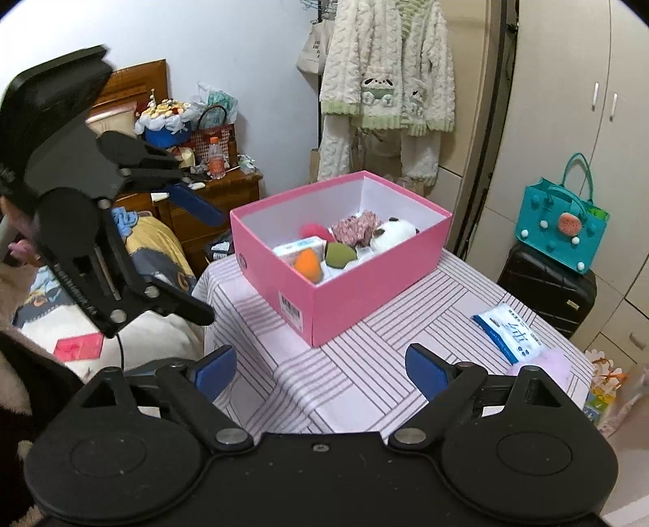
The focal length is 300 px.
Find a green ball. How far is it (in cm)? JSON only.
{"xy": [339, 253], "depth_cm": 47.7}
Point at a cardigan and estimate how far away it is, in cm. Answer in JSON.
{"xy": [388, 70], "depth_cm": 83.9}
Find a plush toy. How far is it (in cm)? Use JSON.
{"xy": [393, 233], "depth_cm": 47.4}
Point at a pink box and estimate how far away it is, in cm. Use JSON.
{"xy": [321, 311], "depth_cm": 33.7}
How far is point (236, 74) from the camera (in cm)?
114.7
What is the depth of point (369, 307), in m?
0.413
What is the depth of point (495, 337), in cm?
38.6
